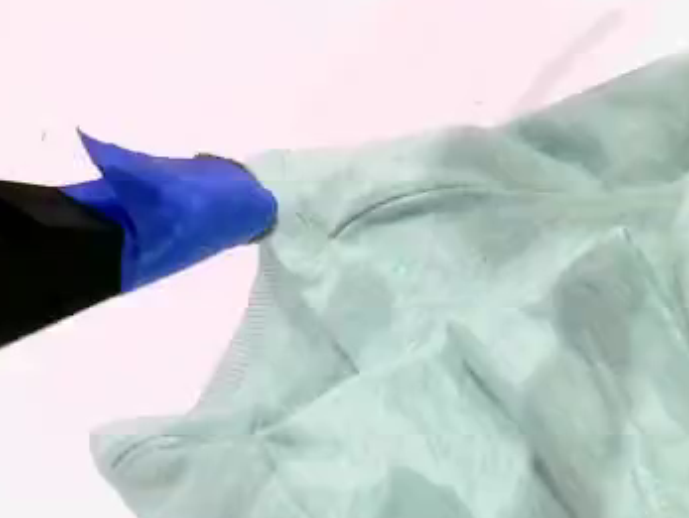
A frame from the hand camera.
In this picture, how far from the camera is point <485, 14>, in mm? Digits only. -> 182
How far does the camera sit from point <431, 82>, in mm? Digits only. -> 184
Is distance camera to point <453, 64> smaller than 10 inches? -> yes
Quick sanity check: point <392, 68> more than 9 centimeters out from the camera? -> yes
